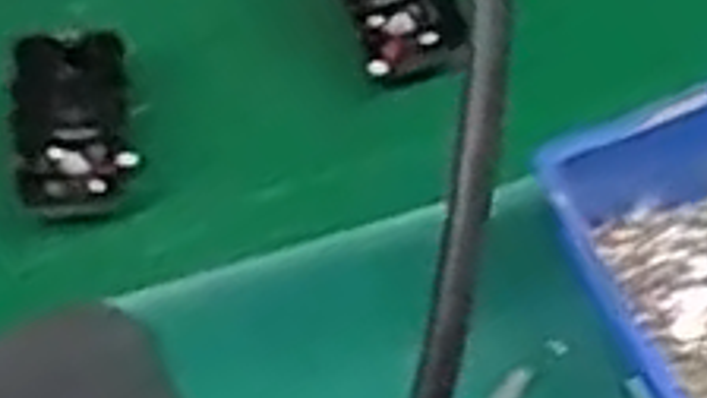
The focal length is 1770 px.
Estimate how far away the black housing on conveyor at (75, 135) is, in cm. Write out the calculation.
Endpoints: (75, 31), (75, 219)
Physical size ≈ 7.0 cm
Size in the image = 219 - 31 = 188 px
Distance = focal length × physical size / size in the image = 1770 × 7.0 / 188 = 65.9 cm
